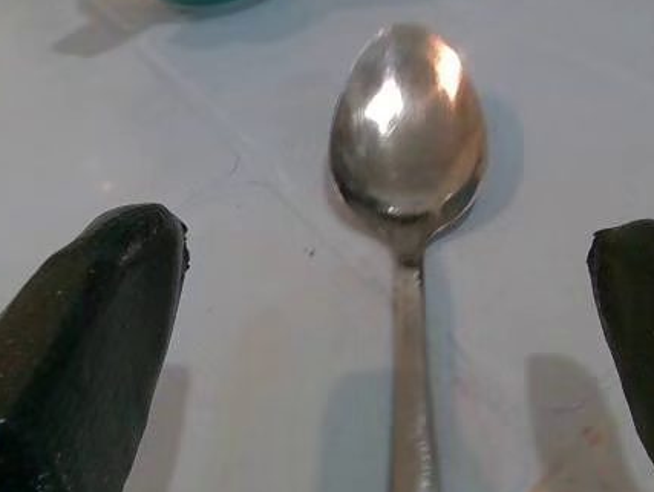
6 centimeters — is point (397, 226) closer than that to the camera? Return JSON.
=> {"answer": false}
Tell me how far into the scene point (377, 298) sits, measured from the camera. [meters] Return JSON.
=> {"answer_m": 0.137}
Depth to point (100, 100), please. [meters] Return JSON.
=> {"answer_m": 0.199}
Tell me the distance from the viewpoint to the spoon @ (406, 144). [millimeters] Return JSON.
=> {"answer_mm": 148}
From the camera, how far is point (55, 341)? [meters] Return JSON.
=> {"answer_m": 0.065}
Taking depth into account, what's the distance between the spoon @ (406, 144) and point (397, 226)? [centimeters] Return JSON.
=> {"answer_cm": 2.0}
